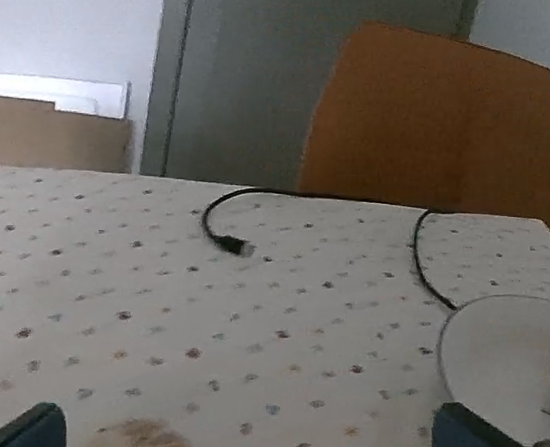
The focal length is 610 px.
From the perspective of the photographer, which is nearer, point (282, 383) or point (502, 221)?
point (282, 383)

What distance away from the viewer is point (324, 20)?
1613 millimetres

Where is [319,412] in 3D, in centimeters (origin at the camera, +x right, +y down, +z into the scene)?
(2.2, 9.0, 28.2)

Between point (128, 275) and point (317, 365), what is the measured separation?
0.417 feet

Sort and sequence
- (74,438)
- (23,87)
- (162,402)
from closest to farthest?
(74,438)
(162,402)
(23,87)

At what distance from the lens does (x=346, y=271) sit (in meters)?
0.420

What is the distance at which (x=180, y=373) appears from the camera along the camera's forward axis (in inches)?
11.40

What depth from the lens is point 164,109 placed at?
1640mm

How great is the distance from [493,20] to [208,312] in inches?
60.28

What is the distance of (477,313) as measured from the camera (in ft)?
1.086

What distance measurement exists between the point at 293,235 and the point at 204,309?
0.433 feet

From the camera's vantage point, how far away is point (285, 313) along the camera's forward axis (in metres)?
0.358

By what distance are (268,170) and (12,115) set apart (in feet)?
2.438

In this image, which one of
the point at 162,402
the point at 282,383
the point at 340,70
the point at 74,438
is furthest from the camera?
the point at 340,70

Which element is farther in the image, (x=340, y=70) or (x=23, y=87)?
(x=23, y=87)

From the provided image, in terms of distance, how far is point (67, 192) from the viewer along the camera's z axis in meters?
0.445

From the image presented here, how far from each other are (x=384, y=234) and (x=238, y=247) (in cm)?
13.8

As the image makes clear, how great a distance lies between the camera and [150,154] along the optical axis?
1685mm

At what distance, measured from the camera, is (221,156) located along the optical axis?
172.7 cm

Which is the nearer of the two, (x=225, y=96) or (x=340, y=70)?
(x=340, y=70)

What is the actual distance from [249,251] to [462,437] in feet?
0.983

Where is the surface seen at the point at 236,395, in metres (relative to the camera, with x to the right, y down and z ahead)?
(-0.019, 0.082, 0.284)

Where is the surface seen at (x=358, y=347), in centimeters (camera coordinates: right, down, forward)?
(4.8, 7.0, 34.1)
